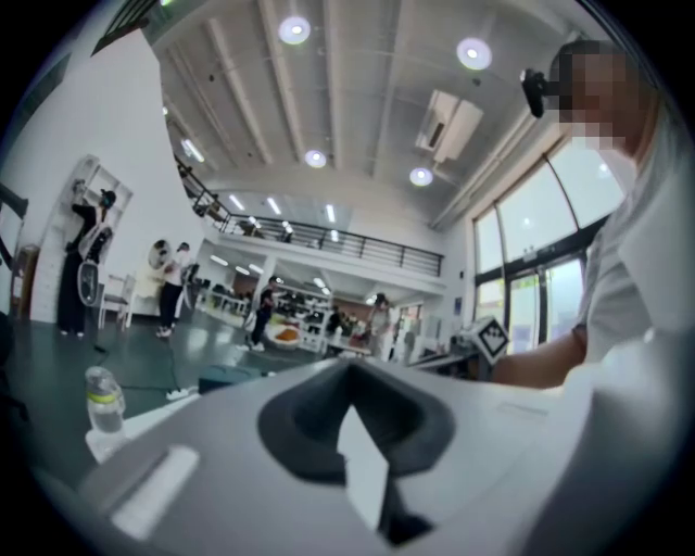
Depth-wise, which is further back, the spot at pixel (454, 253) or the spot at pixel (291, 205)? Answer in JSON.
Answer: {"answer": "spot at pixel (291, 205)"}
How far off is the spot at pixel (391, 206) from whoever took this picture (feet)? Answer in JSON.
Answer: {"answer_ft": 17.0}
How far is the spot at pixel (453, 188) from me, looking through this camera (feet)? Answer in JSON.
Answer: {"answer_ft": 14.8}
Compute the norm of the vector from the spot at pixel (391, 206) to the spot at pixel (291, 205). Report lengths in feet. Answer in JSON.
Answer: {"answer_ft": 16.0}
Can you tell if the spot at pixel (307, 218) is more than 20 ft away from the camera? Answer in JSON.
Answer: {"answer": true}
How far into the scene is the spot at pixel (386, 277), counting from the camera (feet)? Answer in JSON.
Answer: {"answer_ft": 14.7}
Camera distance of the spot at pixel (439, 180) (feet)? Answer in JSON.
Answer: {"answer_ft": 14.7}
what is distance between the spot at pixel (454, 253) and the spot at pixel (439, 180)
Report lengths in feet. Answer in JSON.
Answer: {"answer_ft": 8.1}
